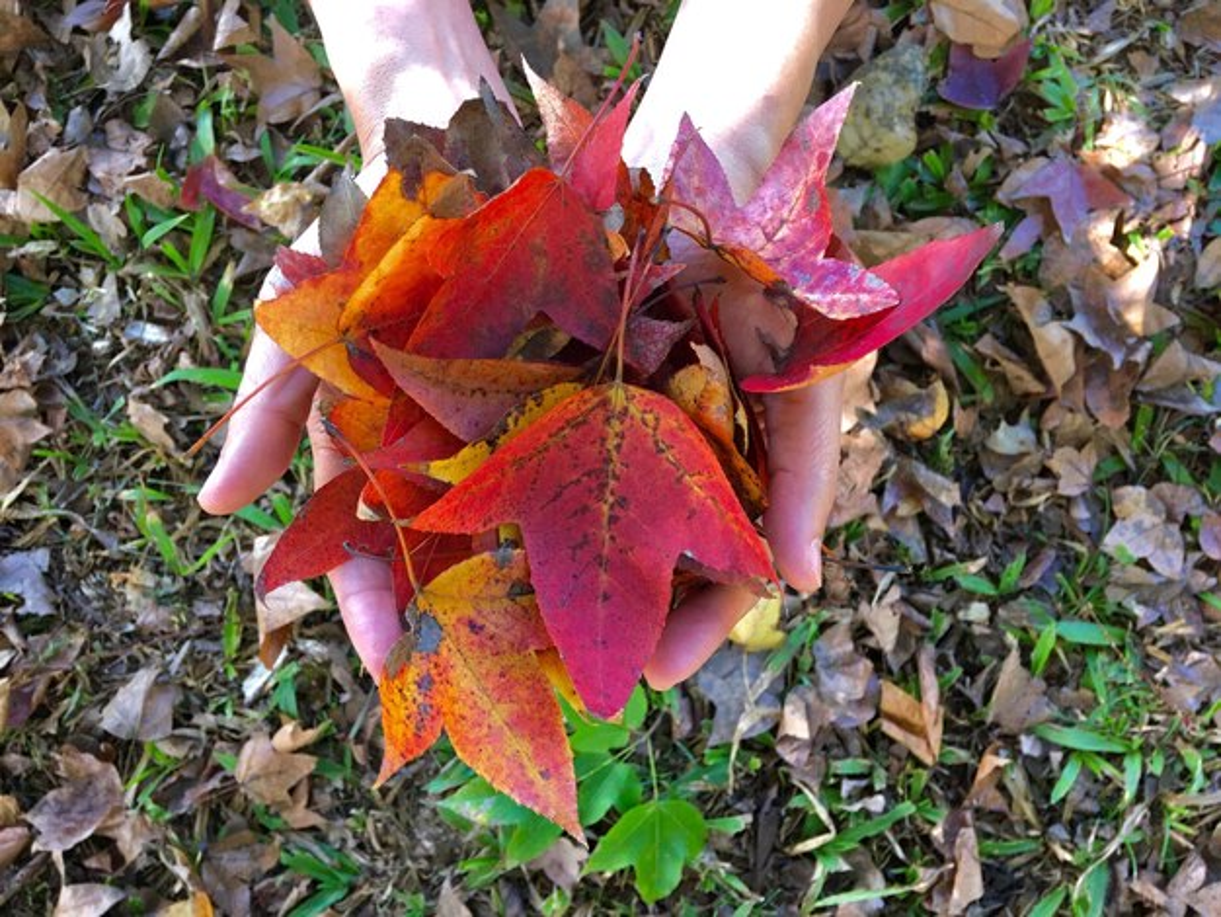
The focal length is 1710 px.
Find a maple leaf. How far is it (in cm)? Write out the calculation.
Location: (609, 525)
Edges: (570, 397), (625, 701)
Size in the image = √((625 − 570)² + (701 − 397)²) = 309 px
Actual size ≈ 8.5 cm
Distance = focal length × actual size / size in the image = 1710 × 8.5 / 309 = 47.0 cm
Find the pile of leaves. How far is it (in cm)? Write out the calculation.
Location: (560, 408)
Edges: (385, 777), (847, 92)
Size in the image = √((847 − 385)² + (777 − 92)²) = 826 px
Actual size ≈ 23.3 cm
Distance = focal length × actual size / size in the image = 1710 × 23.3 / 826 = 48.2 cm
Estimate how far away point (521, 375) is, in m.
0.475
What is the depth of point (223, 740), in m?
0.699
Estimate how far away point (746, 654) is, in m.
0.698
